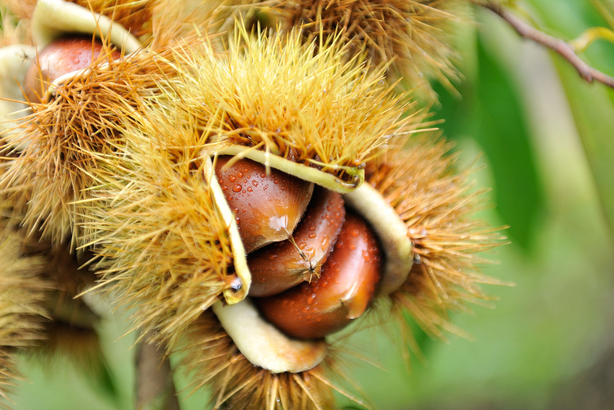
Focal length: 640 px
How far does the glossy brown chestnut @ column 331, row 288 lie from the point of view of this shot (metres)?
0.136 m
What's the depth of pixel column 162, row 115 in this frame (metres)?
0.132 m
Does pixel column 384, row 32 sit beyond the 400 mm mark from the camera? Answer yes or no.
no
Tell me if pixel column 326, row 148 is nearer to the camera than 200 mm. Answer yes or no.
yes
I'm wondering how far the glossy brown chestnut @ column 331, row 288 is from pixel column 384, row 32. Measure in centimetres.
6.6 cm
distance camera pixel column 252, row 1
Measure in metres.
0.161 m
